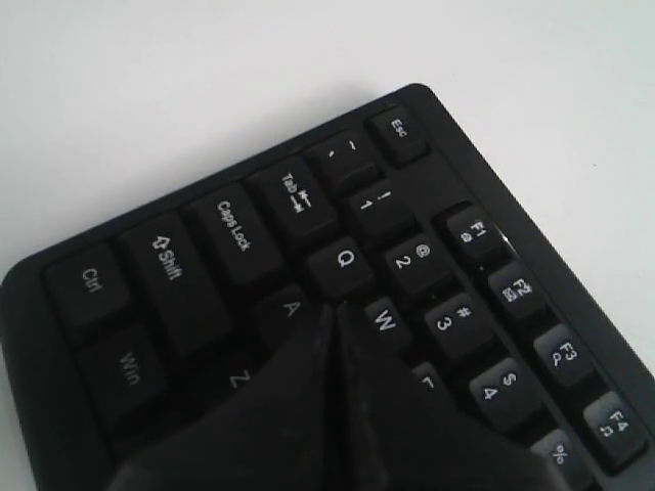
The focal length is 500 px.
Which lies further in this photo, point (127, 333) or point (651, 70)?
point (651, 70)

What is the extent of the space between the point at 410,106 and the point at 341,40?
5.2 cm

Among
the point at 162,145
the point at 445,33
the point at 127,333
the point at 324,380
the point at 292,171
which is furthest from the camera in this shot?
the point at 445,33

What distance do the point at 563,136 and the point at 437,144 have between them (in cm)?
6.2

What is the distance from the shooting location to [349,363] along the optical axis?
0.087 metres

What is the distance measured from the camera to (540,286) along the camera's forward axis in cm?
13.7

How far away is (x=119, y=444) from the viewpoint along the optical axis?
116 mm

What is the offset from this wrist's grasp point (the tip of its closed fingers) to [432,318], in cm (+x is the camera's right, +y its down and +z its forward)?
(2.5, -1.0, 0.9)

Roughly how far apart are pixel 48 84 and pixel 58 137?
22 millimetres

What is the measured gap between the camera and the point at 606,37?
0.207 metres

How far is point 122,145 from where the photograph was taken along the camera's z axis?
0.165 m

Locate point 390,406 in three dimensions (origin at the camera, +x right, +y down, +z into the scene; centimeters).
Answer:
(0.9, 2.6, 7.2)

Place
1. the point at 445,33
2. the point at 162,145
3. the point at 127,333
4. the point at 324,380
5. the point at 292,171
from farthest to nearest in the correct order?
the point at 445,33
the point at 162,145
the point at 292,171
the point at 127,333
the point at 324,380

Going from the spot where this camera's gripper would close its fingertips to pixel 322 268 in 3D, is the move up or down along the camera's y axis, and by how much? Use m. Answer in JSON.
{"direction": "up", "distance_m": 0.022}

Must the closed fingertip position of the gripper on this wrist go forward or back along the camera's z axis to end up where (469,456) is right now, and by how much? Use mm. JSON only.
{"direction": "back", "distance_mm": 64}

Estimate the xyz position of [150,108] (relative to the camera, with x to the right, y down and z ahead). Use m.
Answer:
(-0.059, -0.039, 0.171)

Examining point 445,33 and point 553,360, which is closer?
point 553,360

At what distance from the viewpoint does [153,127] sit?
0.553 ft

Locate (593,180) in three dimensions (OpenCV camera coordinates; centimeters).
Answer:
(9.4, -1.6, 17.9)

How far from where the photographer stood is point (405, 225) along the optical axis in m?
0.140

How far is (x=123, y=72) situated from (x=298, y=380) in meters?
0.140

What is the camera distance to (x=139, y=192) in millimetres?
159

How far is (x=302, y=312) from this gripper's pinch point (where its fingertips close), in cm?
1.6

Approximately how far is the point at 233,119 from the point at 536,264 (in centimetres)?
10.7

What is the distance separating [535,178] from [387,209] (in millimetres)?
68

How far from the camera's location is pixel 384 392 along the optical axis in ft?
0.251

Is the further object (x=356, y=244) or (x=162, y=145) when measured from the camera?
(x=162, y=145)
